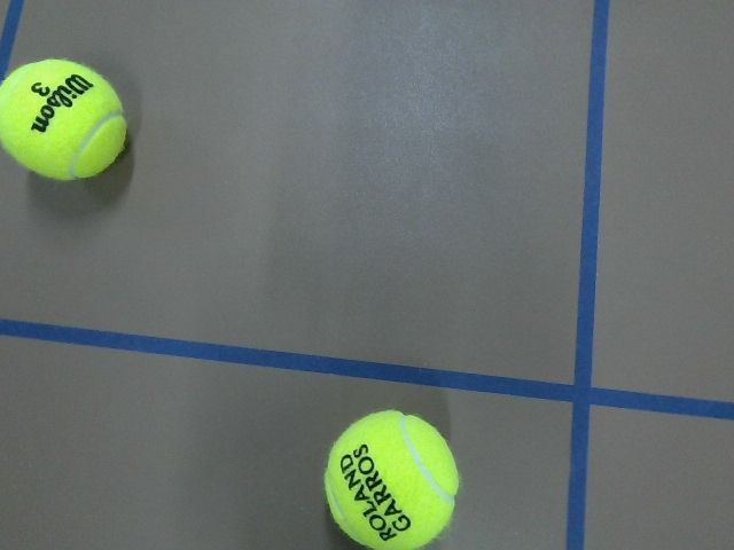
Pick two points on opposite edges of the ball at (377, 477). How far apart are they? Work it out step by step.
True span ≈ 6.4 cm
Opposite edges: (327, 466), (454, 495)
Span in the image = √((454 - 327)² + (495 - 466)²) = 130 px
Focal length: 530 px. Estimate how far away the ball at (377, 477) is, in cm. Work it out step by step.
Distance from the camera = focal length × true span / span in the image = 530 × 6.4 / 130 = 26.1 cm
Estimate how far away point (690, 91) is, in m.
0.340
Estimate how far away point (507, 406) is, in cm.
31.6
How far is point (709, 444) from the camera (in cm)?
30.9
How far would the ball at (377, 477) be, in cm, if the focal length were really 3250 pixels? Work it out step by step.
Distance from the camera = focal length × true span / span in the image = 3250 × 6.4 / 130 = 160.0 cm
